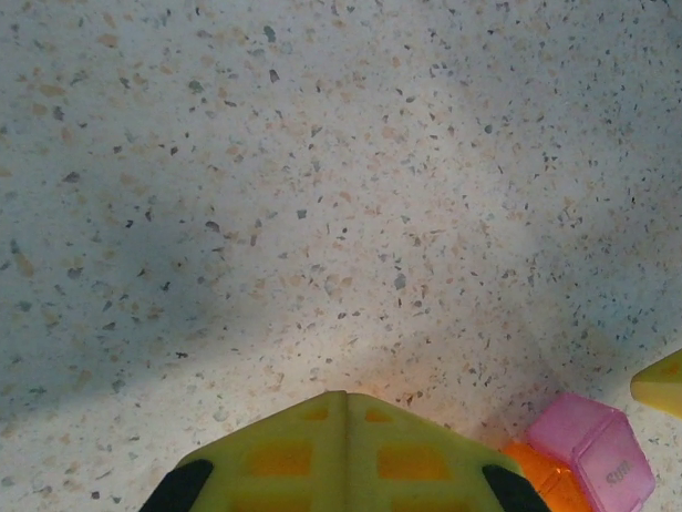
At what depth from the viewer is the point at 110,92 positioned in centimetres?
11.0

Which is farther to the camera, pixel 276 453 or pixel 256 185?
pixel 256 185

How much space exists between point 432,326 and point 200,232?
80 millimetres

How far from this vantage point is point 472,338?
151 millimetres

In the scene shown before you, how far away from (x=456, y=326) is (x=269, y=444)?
0.320 feet

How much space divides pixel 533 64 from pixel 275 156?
104mm

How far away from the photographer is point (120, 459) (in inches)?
4.43

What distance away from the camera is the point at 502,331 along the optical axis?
6.12 inches

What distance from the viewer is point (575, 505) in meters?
0.140

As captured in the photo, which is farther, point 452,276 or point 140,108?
point 452,276

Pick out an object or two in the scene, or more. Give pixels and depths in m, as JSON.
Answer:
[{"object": "pill organiser", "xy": [595, 454], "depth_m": 0.142}]

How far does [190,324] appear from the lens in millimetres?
118

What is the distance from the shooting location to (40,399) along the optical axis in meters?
0.106

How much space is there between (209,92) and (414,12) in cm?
7.2

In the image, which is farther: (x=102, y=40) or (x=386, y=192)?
(x=386, y=192)

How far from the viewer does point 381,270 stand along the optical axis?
0.452 ft

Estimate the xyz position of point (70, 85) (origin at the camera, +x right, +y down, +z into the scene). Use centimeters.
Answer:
(-6.7, -4.2, 10.6)

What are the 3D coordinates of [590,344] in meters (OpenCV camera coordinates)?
(0.100, 0.035, 0.171)
